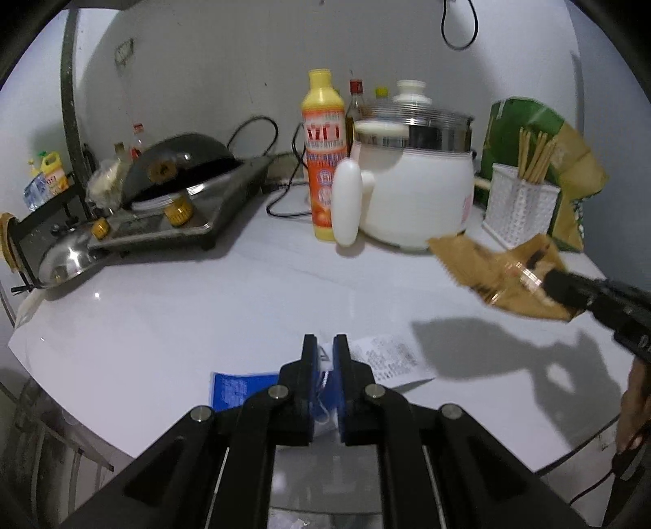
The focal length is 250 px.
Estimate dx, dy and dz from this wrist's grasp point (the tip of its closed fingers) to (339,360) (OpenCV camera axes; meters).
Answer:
(0.008, 0.000, -0.029)

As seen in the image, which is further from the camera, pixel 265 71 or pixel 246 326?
pixel 265 71

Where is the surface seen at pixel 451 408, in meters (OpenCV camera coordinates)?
(0.043, 0.044, 0.068)

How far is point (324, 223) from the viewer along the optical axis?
33.9cm

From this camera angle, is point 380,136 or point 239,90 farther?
point 239,90

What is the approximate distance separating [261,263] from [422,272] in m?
0.21

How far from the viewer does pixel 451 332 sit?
0.21 meters

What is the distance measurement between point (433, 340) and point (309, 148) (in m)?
0.26

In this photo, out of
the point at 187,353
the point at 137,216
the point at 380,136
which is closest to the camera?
the point at 187,353

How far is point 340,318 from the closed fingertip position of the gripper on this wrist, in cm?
11.2

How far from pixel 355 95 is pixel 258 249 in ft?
1.39

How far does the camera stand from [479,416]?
14.3 cm

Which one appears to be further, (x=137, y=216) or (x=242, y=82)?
(x=242, y=82)

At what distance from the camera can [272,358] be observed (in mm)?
210

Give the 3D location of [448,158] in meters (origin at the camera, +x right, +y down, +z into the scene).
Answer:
(0.144, -0.136, 0.234)

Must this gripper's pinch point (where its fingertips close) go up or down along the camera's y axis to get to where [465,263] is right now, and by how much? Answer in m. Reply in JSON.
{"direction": "up", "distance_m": 0.042}

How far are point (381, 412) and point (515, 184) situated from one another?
37.2cm

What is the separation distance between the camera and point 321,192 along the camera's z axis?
1.018ft

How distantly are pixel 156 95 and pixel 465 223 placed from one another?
894mm

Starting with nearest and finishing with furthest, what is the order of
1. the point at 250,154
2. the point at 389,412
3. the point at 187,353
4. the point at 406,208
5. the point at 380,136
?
the point at 389,412 < the point at 187,353 < the point at 380,136 < the point at 406,208 < the point at 250,154

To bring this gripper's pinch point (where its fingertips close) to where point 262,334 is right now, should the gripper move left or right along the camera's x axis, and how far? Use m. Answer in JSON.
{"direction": "left", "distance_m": 0.057}

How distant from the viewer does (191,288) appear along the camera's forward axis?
29.8 centimetres

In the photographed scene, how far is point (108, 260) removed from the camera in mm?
394

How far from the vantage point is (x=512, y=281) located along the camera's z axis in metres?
0.12

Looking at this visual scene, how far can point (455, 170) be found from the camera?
24.1cm

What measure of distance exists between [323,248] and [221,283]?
0.478ft

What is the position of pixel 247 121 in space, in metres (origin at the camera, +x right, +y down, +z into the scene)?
(-0.204, -0.433, 0.570)
